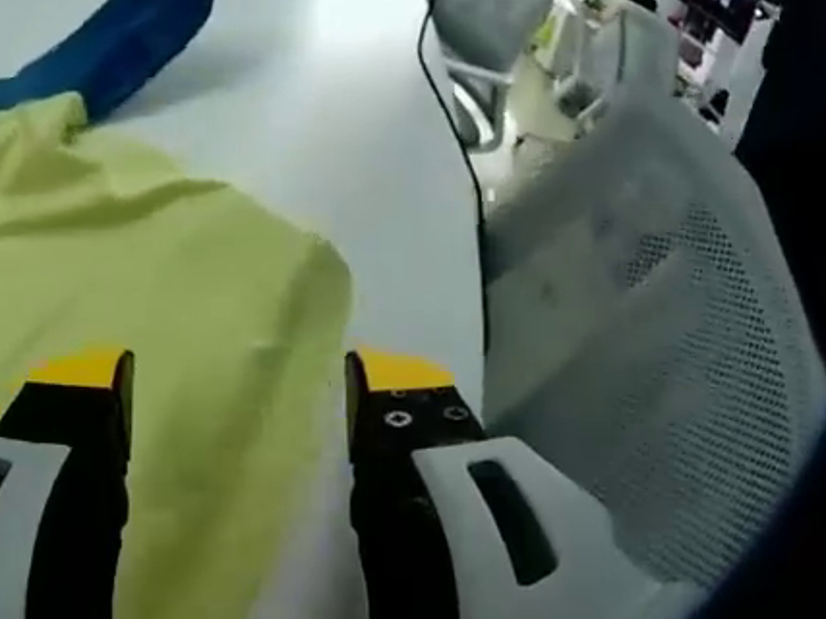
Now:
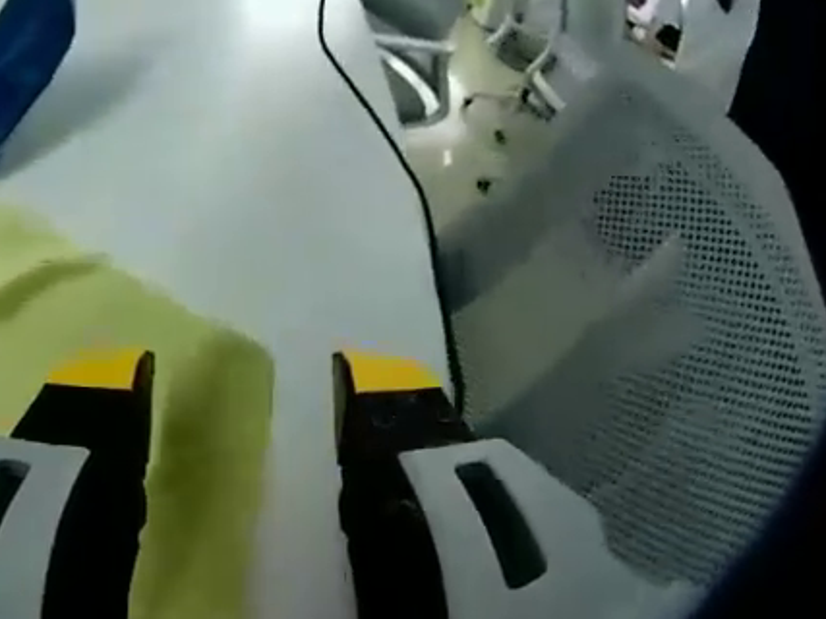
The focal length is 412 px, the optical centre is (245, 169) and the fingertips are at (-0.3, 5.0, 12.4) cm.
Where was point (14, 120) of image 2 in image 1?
[143, 78]
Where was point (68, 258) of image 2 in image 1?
[201, 180]
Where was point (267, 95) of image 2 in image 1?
[355, 93]
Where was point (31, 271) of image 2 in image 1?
[167, 185]
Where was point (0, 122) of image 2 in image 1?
[127, 79]
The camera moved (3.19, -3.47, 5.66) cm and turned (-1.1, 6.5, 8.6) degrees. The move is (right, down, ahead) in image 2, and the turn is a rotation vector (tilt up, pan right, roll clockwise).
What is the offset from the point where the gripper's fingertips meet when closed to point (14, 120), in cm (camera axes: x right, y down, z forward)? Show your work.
In image 1: (143, 78)
Lens distortion: too large to triangulate
Estimated depth: about 26.8 cm
Right of the camera: about -17.1 cm
Down from the camera: about -3.6 cm
Offset = (right, down, depth) - fingertips = (-17.1, -3.6, 26.8) - (-0.3, 5.0, 12.4) = (-16.8, -8.6, 14.4) cm
Would closing now pinch that exact spot? no
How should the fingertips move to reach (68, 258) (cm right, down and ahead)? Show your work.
In image 1: (201, 180)
Lens distortion: too large to triangulate
Estimated depth: about 18.3 cm
Right of the camera: about -8.6 cm
Down from the camera: about 4.3 cm
Offset = (right, down, depth) - fingertips = (-8.6, 4.3, 18.3) - (-0.3, 5.0, 12.4) = (-8.3, -0.7, 5.9) cm
Would closing now pinch that exact spot? no
